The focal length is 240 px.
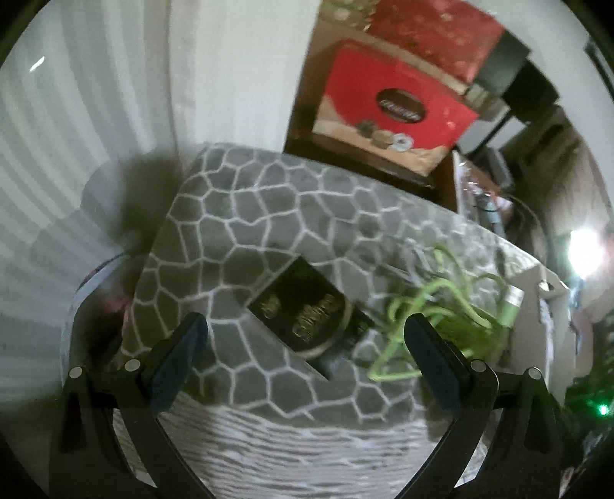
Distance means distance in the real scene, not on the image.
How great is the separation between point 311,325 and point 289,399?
0.06 m

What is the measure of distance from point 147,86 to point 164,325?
0.683ft

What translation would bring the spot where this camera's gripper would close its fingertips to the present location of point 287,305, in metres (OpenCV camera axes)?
(-0.011, 0.002, 0.018)

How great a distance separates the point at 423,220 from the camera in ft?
0.79

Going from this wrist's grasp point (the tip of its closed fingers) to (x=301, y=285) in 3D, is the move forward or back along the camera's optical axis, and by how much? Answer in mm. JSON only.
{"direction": "forward", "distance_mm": 25}

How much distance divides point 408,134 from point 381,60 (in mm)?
195

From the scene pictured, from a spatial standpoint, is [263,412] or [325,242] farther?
[325,242]

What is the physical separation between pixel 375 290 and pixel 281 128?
0.34m

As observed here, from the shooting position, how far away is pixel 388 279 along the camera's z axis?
20.2 cm

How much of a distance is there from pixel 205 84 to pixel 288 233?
0.16 m

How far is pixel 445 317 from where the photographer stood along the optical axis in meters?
0.16

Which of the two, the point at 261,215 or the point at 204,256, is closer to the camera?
the point at 204,256

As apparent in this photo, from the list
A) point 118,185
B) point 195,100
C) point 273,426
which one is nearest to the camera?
point 273,426

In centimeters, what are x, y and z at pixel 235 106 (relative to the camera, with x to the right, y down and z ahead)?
(-9.3, -18.8, 26.8)

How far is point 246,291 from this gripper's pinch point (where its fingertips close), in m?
0.06

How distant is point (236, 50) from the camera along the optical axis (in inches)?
7.20

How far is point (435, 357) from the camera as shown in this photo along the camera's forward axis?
0.08 m

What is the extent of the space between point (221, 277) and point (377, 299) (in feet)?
0.42

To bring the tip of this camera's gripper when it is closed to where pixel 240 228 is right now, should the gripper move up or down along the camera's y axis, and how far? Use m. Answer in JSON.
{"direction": "up", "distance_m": 0.051}

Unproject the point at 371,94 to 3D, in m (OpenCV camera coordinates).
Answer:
(0.137, -0.316, 0.404)

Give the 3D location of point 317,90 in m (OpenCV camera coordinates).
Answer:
(0.033, -0.393, 0.501)

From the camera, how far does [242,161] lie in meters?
0.22

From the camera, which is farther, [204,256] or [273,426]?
[204,256]

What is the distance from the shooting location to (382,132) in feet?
1.59

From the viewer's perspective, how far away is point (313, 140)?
0.53 m

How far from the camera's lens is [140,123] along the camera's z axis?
6.79 inches

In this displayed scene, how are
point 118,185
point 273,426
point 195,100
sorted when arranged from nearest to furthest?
point 273,426 < point 195,100 < point 118,185
